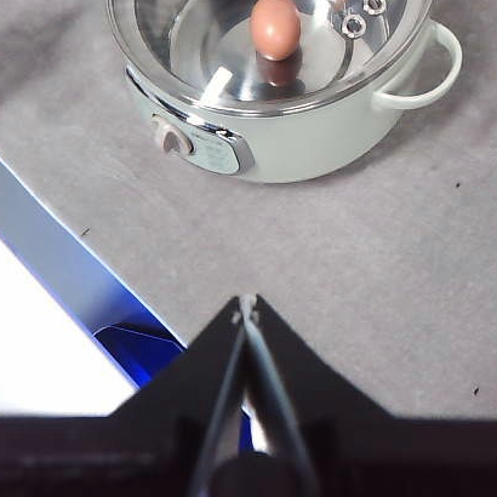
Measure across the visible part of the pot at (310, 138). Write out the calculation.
True size ≈ 23.7 cm
Opposite edges: (121, 49), (462, 49)
Apparent size = 462 − 121 = 341 px
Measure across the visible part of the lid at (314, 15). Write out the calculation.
True size ≈ 22.8 cm
Opposite edges: (109, 15), (426, 15)
Apparent size = 426 − 109 = 317 px
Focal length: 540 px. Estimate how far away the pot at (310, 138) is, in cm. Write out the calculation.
Distance from the camera = focal length × true size ÷ apparent size = 540 × 23.7 ÷ 341 = 37.5 cm
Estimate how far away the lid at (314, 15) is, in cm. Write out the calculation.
Distance from the camera = focal length × true size ÷ apparent size = 540 × 22.8 ÷ 317 = 38.8 cm
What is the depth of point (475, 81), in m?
0.50
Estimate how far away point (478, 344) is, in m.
0.42
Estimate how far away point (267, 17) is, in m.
0.44
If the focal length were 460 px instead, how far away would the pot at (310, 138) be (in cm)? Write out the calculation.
Distance from the camera = focal length × true size ÷ apparent size = 460 × 23.7 ÷ 341 = 32.0 cm
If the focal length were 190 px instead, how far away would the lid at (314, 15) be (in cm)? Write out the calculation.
Distance from the camera = focal length × true size ÷ apparent size = 190 × 22.8 ÷ 317 = 13.7 cm
